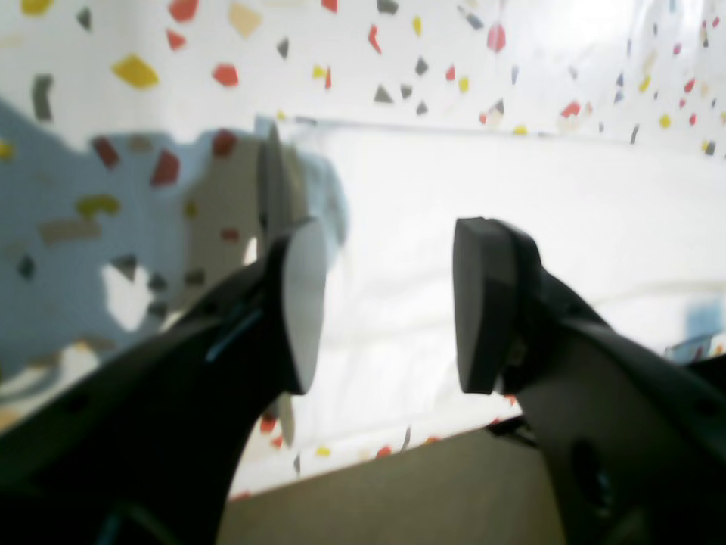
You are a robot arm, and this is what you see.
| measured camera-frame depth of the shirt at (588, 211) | 250 mm |
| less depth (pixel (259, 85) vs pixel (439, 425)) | Pixel (259, 85) |
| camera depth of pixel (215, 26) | 165 mm |
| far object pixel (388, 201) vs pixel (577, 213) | Pixel (577, 213) |
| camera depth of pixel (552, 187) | 236 mm |
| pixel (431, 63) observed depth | 197 mm |
